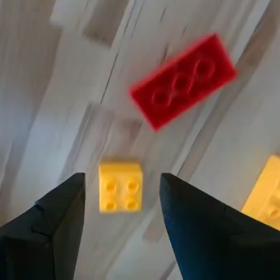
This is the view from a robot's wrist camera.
true width of the small yellow block seen at (120, 186): 33 mm
the red block seen at (184, 80) depth: 164 mm
